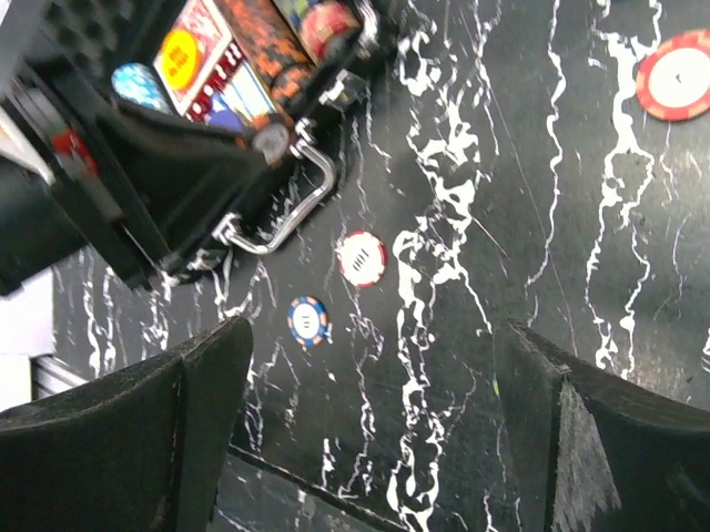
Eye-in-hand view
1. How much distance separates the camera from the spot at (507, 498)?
29.4 centimeters
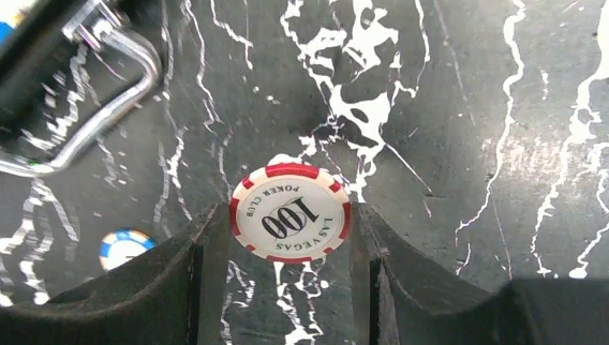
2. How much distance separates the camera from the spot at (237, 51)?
21.5 centimeters
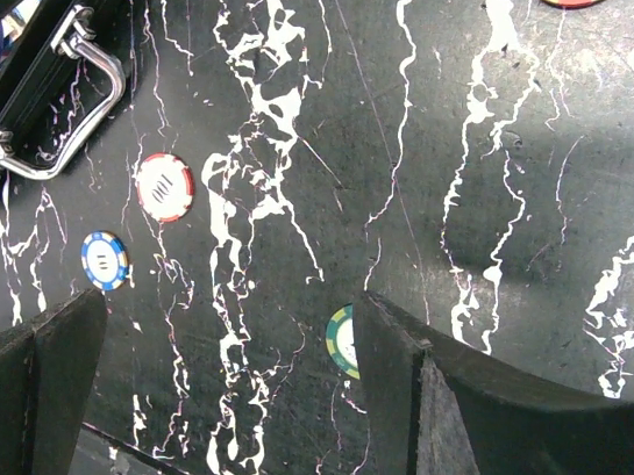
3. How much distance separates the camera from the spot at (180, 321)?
30.4 centimeters
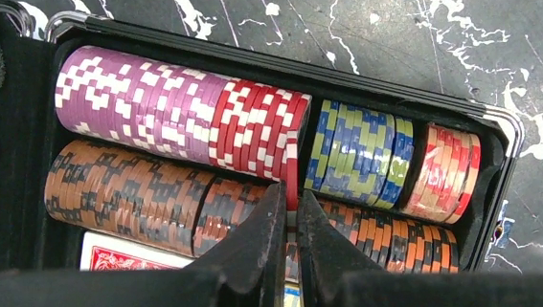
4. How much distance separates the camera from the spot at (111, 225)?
18.4 centimeters
